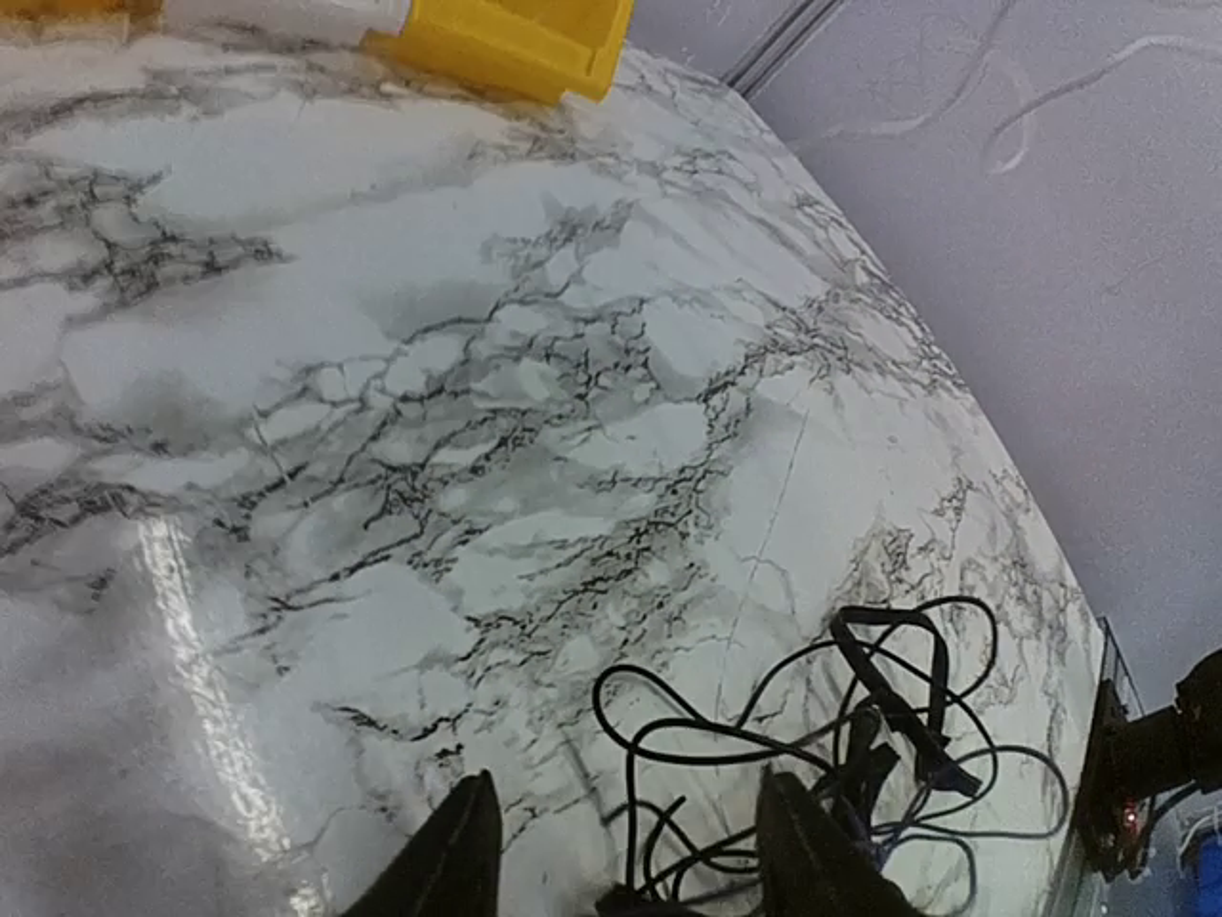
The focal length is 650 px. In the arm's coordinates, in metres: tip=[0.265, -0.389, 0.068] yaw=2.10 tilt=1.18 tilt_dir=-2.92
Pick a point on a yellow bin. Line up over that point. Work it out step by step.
Yellow bin: pixel (541, 48)
Going straight down, the gripper lands at: (492, 827)
Error right in the picture ≈ -0.041 m, after correcting for the viewing angle (in raw pixels, the point is right of the landing spot)
Error up in the picture ≈ 0.325 m
Picture right, in the arm's axes = (cos(yaw), sin(yaw)) = (cos(2.10), sin(2.10)) = (-0.505, 0.863)
Picture up, in the arm's axes = (-sin(yaw), cos(yaw)) = (-0.863, -0.505)
Move = error right · picture right + error up · picture up = -0.041 · (-0.505, 0.863) + 0.325 · (-0.863, -0.505) = (-0.260, -0.200) m
New position = tip + move = (0.265, -0.389) + (-0.260, -0.200) = (0.005, -0.589) m
Distance to move = √((-0.260)² + (-0.200)²) = 0.328 m
Lined up already (within 0.02 m)? 0.328 ≥ 0.02, so no
